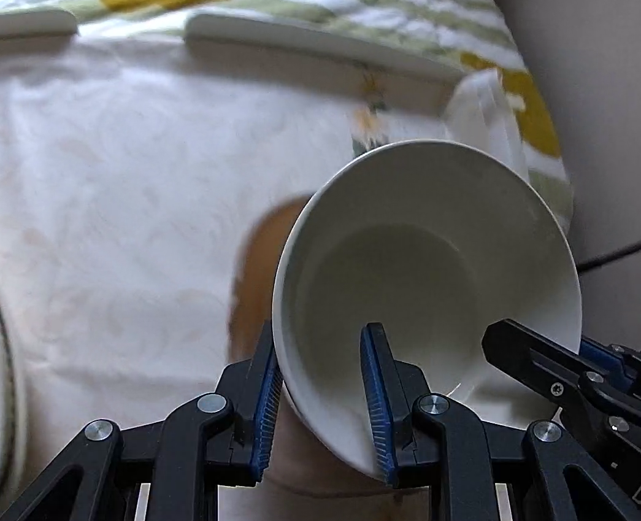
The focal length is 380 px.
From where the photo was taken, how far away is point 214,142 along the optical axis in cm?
26.7

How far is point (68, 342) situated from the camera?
206 mm

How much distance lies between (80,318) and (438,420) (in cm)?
23.3

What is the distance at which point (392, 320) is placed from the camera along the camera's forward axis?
158mm

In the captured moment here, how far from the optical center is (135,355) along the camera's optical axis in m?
0.22

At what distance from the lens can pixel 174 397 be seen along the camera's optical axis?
0.712 ft

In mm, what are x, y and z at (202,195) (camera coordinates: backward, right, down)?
(-259, -84, -46)

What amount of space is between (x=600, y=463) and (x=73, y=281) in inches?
11.61

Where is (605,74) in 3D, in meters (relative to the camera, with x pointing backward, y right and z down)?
(-0.560, 0.609, -0.386)

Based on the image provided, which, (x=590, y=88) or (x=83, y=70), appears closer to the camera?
(x=83, y=70)

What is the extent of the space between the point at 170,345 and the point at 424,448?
19.8cm

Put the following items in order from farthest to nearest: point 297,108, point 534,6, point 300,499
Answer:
1. point 534,6
2. point 297,108
3. point 300,499

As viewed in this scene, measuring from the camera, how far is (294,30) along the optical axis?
0.28 metres

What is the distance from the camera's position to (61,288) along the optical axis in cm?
21.6

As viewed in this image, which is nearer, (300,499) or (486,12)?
(300,499)

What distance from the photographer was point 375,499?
8.87 inches

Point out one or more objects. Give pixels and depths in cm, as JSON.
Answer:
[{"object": "plain white bowl", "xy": [434, 267], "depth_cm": 16.3}, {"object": "white floral cloth", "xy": [109, 181], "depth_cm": 24.4}]

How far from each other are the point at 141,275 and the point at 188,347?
58 millimetres
